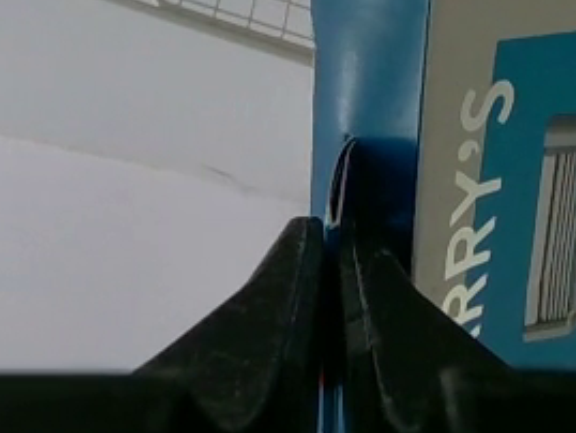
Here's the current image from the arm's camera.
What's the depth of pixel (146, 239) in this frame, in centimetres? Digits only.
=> 106
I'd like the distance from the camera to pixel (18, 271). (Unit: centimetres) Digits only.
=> 101
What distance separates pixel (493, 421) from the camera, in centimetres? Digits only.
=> 3
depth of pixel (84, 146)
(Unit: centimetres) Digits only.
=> 104
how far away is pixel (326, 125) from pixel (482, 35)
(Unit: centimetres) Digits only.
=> 3
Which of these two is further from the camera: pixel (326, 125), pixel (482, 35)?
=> pixel (326, 125)
